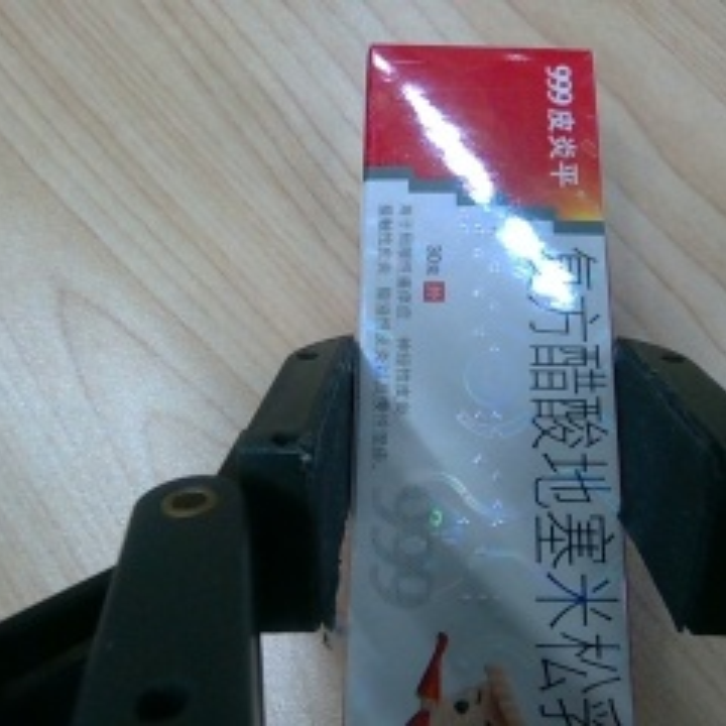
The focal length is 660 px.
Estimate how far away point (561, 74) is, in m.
0.10
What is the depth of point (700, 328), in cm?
12.9
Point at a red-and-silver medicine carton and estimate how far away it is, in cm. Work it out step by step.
Pixel: (485, 615)
Edges: (361, 385), (612, 385)
Size in the image = 612 - 361 = 251 px
Actual size: about 3.5 cm
Distance from the camera = focal length * actual size / size in the image = 660 * 3.5 / 251 = 9.2 cm
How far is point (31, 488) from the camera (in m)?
0.12
